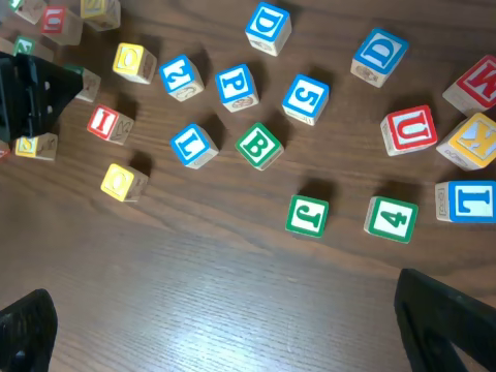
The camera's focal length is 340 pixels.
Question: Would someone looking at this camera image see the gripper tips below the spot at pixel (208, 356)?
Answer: No.

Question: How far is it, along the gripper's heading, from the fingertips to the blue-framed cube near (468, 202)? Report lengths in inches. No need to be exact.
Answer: 6 inches more.

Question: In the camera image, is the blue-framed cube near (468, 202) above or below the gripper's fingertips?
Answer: The blue-framed cube near (468, 202) appears above the gripper's fingertips in the camera image.

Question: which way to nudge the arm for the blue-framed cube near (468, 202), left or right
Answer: It's right for the blue-framed cube near (468, 202).

